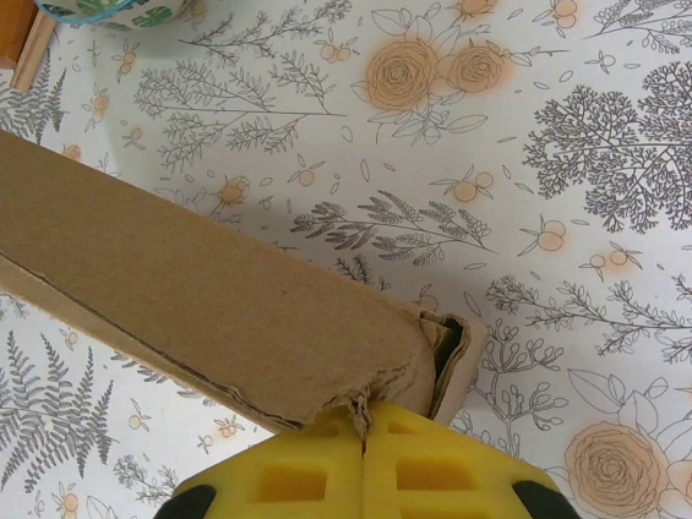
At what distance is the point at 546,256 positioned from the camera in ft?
0.74

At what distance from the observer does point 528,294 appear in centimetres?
22.6

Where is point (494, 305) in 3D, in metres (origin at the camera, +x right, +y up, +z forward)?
(0.072, -0.022, 0.231)

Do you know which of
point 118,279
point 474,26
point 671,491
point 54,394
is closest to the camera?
point 118,279

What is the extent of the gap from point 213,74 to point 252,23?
1.59 inches

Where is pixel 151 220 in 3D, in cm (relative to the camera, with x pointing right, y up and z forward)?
(-4.9, 1.0, 12.2)

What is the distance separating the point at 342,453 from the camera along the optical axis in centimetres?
7.2

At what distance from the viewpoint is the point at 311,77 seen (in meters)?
0.28

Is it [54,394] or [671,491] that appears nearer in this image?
[671,491]

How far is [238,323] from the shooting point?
96 millimetres

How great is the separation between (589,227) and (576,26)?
104 millimetres

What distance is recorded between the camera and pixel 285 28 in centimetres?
29.2

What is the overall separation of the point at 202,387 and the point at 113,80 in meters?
0.32

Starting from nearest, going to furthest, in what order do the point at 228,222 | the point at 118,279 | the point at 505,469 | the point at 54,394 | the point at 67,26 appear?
the point at 505,469
the point at 118,279
the point at 228,222
the point at 54,394
the point at 67,26

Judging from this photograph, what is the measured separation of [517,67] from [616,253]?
0.11 m

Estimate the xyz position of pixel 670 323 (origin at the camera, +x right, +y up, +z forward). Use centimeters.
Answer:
(14.2, -2.8, 20.5)

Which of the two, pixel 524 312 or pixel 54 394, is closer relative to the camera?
pixel 524 312

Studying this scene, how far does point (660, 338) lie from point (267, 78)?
251 mm

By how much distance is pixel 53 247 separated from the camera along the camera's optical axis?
0.11 m

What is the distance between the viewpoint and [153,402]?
0.943ft

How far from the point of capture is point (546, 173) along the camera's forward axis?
230 millimetres

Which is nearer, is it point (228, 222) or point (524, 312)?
point (524, 312)

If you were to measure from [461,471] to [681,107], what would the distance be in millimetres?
224
